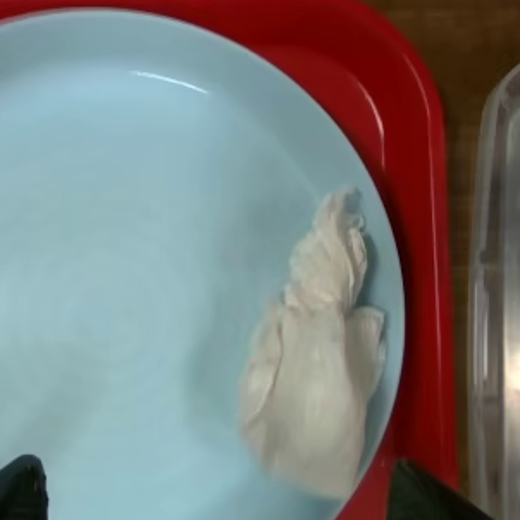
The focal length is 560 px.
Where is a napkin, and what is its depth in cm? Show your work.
Location: (317, 346)
Opposite edges: (260, 325), (383, 354)
Apparent span = √((383 − 260)² + (354 − 325)²) = 126 px
Actual span ≈ 3.8 cm
Depth = focal length × actual span / apparent span = 560 × 3.8 / 126 = 16.9 cm
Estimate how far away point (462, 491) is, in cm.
17.8
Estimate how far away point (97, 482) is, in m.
0.179
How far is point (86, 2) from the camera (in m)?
0.178
